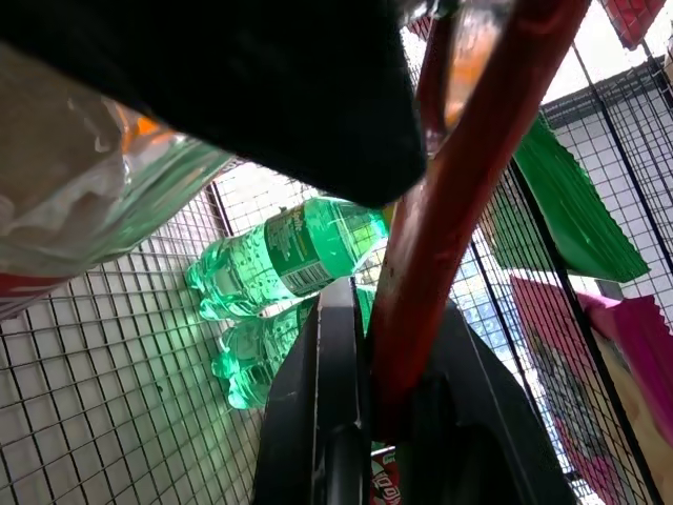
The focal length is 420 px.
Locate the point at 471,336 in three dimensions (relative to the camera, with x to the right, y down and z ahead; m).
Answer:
(0.024, 0.015, 0.072)

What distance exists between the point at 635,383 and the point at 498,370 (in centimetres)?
13.1

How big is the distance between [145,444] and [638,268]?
0.224 m

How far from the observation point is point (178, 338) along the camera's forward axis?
26.0cm

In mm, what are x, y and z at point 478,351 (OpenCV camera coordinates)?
(24, 17, 69)

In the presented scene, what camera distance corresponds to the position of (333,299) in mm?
82

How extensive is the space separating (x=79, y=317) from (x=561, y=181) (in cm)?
21.3

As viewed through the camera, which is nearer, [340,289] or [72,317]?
[340,289]

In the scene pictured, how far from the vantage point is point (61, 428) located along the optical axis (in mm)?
163

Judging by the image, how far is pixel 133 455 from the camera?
0.191 metres

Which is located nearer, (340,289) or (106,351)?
(340,289)

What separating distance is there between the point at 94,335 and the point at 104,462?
0.057 m

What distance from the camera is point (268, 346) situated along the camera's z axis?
0.272 metres

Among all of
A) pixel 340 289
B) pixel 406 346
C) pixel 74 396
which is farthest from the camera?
pixel 74 396

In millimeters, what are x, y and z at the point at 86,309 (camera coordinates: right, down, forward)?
(-117, 28, 197)

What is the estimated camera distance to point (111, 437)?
0.184 metres

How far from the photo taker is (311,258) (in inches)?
10.24

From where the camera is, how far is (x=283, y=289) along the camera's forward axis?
0.274 meters

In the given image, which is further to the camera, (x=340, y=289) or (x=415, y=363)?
(x=340, y=289)

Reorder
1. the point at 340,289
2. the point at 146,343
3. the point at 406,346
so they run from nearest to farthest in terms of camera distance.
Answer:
1. the point at 406,346
2. the point at 340,289
3. the point at 146,343

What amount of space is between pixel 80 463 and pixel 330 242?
166mm

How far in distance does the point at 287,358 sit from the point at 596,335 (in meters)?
0.157

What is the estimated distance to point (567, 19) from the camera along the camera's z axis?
1.74 inches
